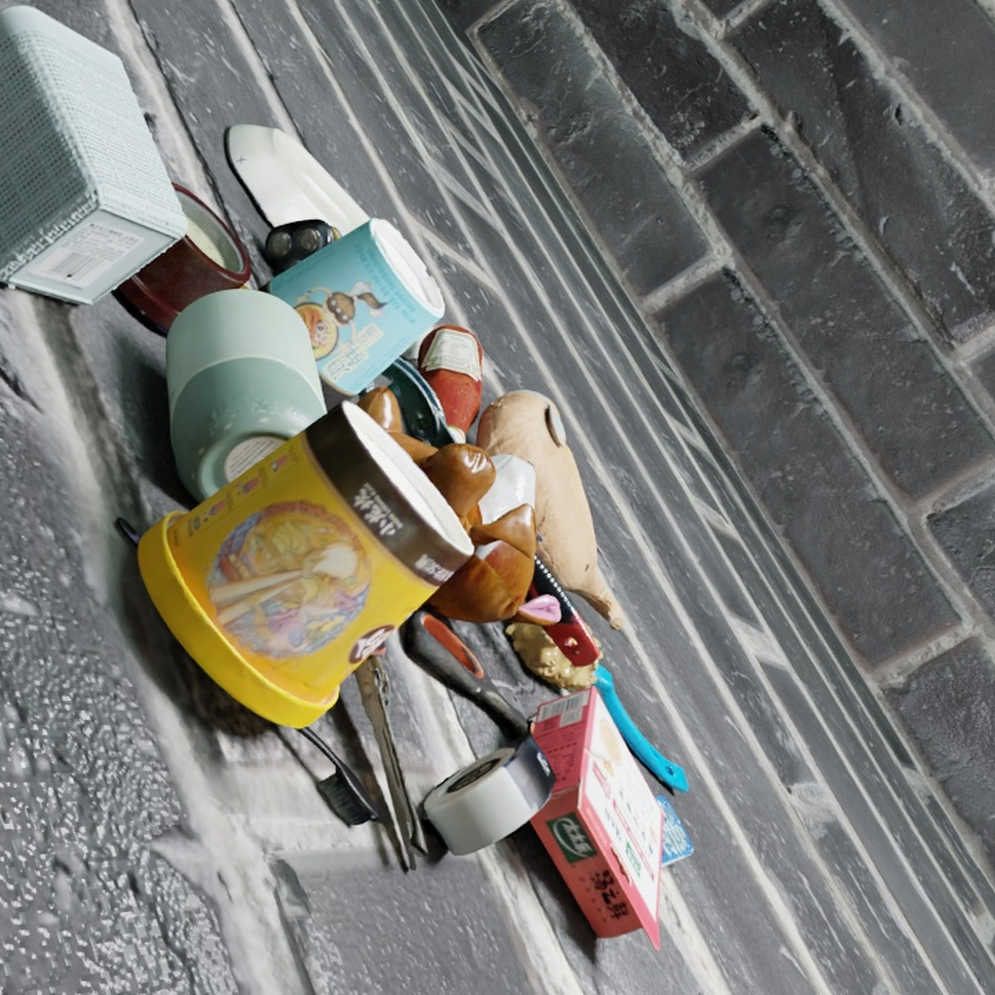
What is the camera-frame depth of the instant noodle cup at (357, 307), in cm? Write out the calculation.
Opposite edges: (316, 366), (441, 290)
Real span across the view ~ 9.8 cm
Span in the image = sqrt((441 - 316)**2 + (366 - 290)**2) = 146 px
Focal length ~ 1270 px
Depth = focal length * real span / span in the image = 1270 * 9.8 / 146 = 85.2 cm
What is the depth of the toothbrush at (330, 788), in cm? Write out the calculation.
Opposite edges: (116, 518), (367, 822)
Real span across the view ~ 18.6 cm
Span in the image = sqrt((367 - 116)**2 + (822 - 518)**2) = 394 px
Depth = focal length * real span / span in the image = 1270 * 18.6 / 394 = 60.0 cm
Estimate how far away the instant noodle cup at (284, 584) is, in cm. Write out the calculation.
Opposite edges: (193, 660), (419, 466)
Real span across the view ~ 13.9 cm
Span in the image = sqrt((419 - 193)**2 + (660 - 466)**2) = 298 px
Depth = focal length * real span / span in the image = 1270 * 13.9 / 298 = 59.2 cm
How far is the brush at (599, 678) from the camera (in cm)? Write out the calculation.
Opposite edges: (507, 627), (688, 780)
Real span across the view ~ 18.8 cm
Span in the image = sqrt((688 - 507)**2 + (780 - 627)**2) = 237 px
Depth = focal length * real span / span in the image = 1270 * 18.8 / 237 = 100.7 cm
